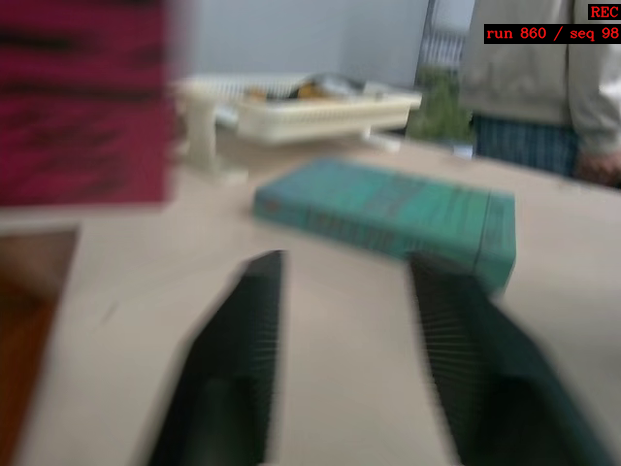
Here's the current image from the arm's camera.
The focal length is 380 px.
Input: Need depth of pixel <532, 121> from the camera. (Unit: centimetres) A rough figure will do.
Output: about 94 centimetres
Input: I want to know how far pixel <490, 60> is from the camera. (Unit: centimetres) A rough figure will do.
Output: about 95 centimetres
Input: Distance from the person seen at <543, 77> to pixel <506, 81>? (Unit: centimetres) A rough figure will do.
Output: about 8 centimetres
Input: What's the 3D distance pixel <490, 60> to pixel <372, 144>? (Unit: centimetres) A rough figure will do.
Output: about 49 centimetres
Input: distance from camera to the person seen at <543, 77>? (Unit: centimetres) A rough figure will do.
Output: about 90 centimetres
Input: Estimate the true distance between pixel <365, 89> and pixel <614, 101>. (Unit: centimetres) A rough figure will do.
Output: about 59 centimetres
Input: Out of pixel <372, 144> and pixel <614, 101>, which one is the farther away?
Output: pixel <614, 101>
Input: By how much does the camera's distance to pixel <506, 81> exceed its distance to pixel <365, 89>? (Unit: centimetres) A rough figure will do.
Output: about 18 centimetres
